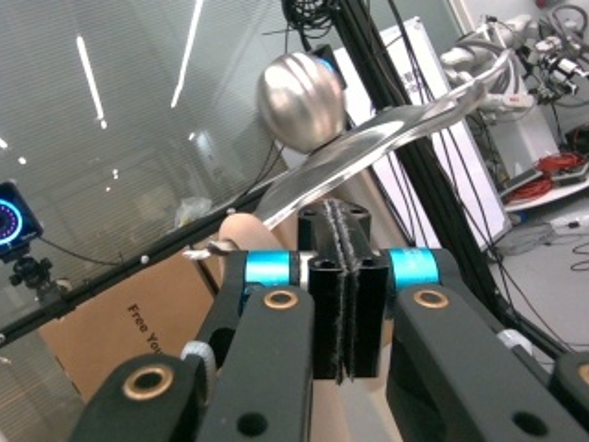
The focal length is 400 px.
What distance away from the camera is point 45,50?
2252 millimetres

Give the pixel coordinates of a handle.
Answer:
(199, 255)

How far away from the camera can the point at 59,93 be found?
90.06 inches

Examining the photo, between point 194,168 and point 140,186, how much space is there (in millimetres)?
348

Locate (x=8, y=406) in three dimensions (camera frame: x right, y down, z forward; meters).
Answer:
(-1.549, 1.002, 2.128)

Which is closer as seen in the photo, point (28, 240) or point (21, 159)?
point (28, 240)

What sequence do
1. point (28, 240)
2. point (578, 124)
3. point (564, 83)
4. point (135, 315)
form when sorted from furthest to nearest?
point (578, 124) > point (564, 83) > point (135, 315) > point (28, 240)

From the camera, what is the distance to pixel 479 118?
8.816 feet

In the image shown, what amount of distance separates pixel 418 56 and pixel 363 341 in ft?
7.835

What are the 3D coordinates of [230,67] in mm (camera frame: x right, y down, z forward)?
(-427, -1033, 2675)

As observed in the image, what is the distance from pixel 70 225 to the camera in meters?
2.302

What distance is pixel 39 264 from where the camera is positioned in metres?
0.878

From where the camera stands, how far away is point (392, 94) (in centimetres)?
122.7

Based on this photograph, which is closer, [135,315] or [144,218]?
[135,315]

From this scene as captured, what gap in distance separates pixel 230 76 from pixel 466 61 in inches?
60.08

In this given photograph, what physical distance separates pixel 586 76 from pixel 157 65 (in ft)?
8.778

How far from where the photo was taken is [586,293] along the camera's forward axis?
166.0 cm

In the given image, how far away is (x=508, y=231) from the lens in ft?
8.313
